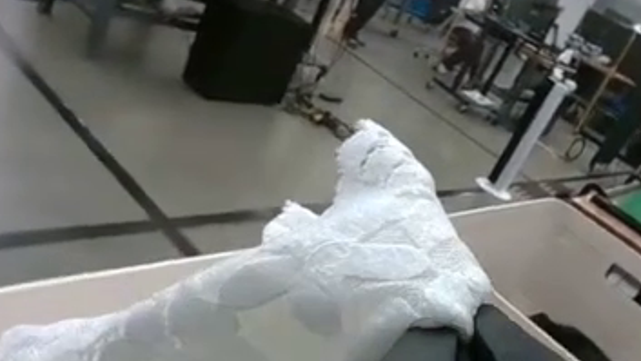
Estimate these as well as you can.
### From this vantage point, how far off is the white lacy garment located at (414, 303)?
9.9 cm.

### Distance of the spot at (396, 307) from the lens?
10.0 cm.

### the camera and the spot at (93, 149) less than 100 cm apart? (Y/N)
N.

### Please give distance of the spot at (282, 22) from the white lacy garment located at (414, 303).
374.5 cm.

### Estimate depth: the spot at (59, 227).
212.7 cm.

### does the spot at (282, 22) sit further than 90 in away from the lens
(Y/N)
Y.

